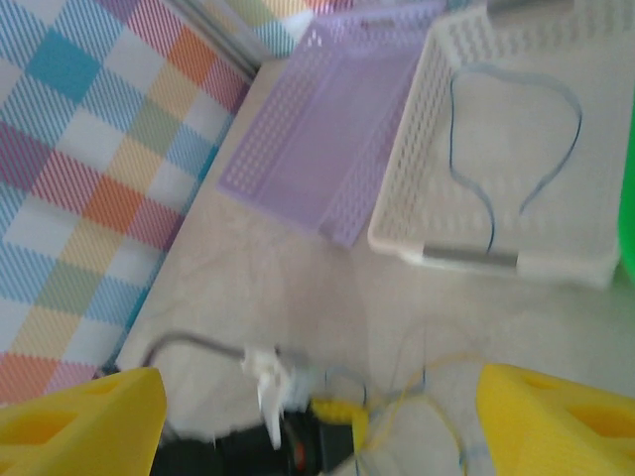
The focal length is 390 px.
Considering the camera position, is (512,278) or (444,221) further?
(444,221)

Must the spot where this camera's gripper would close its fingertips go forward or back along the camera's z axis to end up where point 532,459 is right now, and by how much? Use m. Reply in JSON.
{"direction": "back", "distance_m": 0.022}

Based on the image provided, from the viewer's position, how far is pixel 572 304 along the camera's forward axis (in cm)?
34.0

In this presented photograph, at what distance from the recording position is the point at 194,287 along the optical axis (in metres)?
0.688

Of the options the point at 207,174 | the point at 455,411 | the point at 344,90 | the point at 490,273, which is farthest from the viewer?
the point at 207,174

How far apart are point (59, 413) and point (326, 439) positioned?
0.329m

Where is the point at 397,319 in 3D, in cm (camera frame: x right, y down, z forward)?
(9.4, 9.0, 43.5)

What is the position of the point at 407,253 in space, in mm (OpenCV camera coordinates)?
(89, 13, 368)

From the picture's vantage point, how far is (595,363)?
0.315m

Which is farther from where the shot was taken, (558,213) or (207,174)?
(207,174)

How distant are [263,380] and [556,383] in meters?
0.308

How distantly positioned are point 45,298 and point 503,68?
0.809 metres

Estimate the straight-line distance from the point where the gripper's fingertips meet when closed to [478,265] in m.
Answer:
0.273

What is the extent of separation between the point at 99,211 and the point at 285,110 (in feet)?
1.315

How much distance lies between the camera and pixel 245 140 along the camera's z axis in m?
0.626

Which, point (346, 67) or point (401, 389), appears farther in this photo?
point (346, 67)

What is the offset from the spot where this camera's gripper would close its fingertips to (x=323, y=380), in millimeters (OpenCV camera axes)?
(12, 132, 368)

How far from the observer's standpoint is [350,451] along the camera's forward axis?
14.67 inches

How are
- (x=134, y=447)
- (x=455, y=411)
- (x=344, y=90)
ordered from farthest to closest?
1. (x=344, y=90)
2. (x=455, y=411)
3. (x=134, y=447)

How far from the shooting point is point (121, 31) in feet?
2.328

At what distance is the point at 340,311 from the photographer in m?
0.483

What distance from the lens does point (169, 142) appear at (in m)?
0.809

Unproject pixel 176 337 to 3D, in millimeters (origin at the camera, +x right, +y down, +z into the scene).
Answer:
(-234, 168, 664)

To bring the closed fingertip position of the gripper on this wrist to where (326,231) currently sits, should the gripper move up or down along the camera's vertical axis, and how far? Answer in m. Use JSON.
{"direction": "up", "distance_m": 0.044}

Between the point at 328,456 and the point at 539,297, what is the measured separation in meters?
0.244

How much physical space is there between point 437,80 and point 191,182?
1.884 ft

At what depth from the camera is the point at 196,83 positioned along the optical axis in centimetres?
83.2
